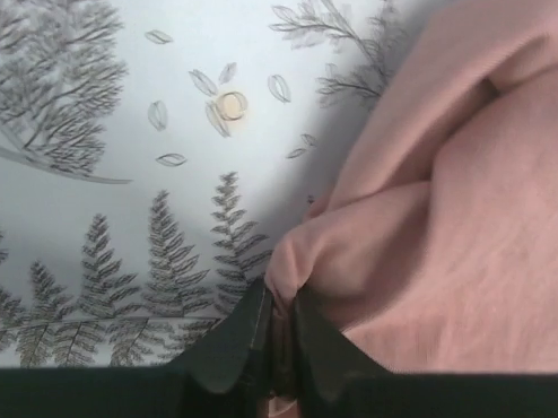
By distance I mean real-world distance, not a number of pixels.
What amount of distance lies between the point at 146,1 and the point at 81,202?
5.1cm

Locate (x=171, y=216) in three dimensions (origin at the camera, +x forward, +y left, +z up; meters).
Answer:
(0.126, 0.031, -0.002)

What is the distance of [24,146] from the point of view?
0.345 ft

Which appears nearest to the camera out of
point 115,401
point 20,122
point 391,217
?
point 115,401

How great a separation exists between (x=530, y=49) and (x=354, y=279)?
0.08m

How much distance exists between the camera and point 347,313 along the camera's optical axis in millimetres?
133

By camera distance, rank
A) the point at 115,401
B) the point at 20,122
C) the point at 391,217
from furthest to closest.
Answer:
the point at 391,217
the point at 20,122
the point at 115,401

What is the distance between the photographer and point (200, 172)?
12.4 centimetres

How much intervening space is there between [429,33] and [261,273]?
0.289 ft

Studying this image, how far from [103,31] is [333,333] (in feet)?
0.28

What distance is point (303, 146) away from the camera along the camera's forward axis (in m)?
0.13

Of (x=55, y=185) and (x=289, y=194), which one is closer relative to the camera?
(x=55, y=185)

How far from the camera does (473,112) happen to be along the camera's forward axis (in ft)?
0.43

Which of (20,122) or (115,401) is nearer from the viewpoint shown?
(115,401)

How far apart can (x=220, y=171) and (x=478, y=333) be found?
10.4 cm

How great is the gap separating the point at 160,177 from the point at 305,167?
4.3 cm

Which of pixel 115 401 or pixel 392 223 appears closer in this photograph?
pixel 115 401

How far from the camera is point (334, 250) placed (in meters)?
0.13

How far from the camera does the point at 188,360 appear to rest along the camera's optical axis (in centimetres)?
8.1

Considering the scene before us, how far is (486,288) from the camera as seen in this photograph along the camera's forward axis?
0.14 m

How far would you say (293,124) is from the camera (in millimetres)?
129

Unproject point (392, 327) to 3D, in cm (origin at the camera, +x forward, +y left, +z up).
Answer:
(13.7, -3.6, -3.7)

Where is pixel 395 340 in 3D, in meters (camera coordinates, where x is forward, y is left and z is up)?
(0.140, -0.038, -0.043)
